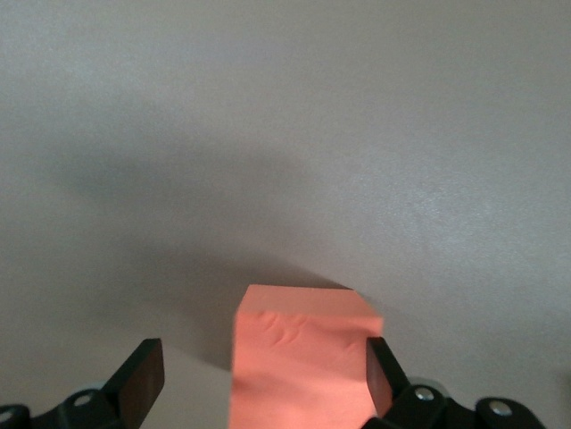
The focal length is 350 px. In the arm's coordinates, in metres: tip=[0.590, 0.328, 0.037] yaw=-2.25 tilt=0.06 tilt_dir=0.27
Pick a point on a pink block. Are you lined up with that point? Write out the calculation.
Pink block: pixel (298, 362)
Going straight down, the gripper lands at: (264, 341)
Error right in the picture ≈ 0.016 m
Error up in the picture ≈ 0.000 m
Picture right, in the arm's axes = (cos(yaw), sin(yaw)) = (cos(-2.25), sin(-2.25)) = (-0.628, -0.778)
Picture up, in the arm's axes = (-sin(yaw), cos(yaw)) = (0.778, -0.628)
Move = error right · picture right + error up · picture up = 0.016 · (-0.628, -0.778) + 0.000 · (0.778, -0.628) = (-0.010, -0.012) m
Goal = tip + move = (0.590, 0.328) + (-0.010, -0.012) = (0.580, 0.316) m
Length of the move = √((-0.010)² + (-0.012)²) = 0.016 m
Lined up (within 0.02 m)? 0.016 < 0.02, so yes
